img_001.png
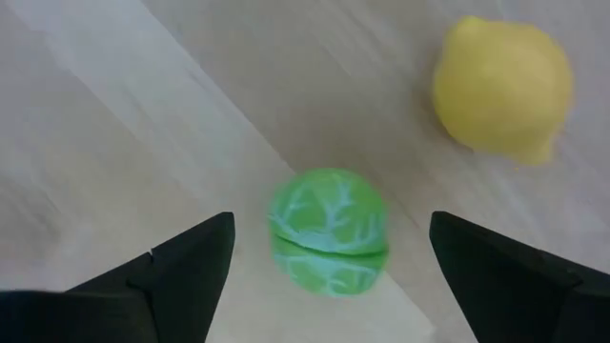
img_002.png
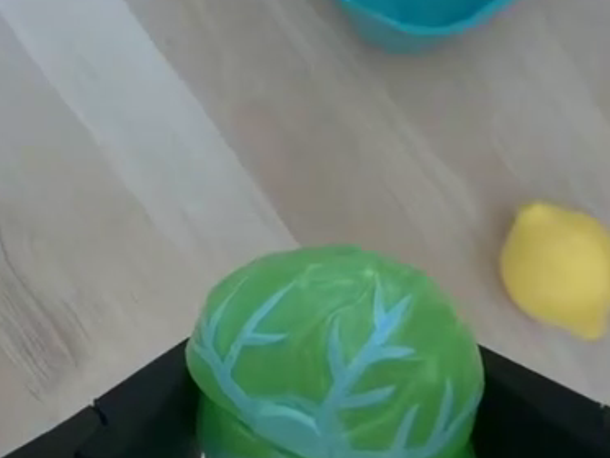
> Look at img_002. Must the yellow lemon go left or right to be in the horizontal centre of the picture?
left
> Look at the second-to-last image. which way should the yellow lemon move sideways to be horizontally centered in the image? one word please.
left
